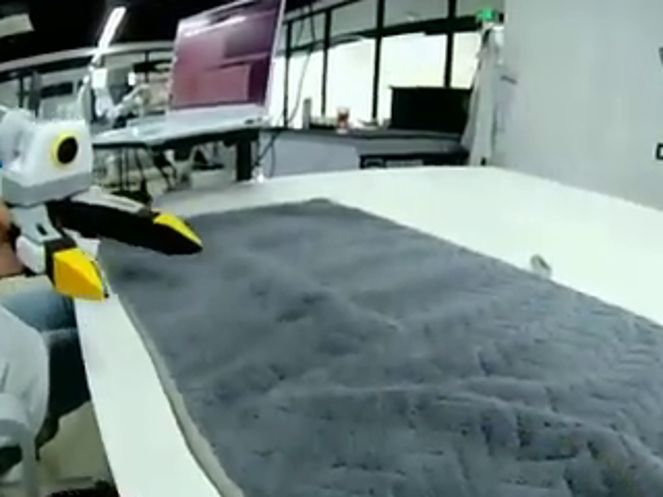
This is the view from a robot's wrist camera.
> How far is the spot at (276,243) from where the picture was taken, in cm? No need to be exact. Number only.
45
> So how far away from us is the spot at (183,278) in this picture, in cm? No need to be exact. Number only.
36
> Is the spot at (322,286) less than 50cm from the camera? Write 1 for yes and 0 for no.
1
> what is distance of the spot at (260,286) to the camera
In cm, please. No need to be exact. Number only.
34
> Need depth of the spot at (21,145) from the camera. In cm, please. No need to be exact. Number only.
29
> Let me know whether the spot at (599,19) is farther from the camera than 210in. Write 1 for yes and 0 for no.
0
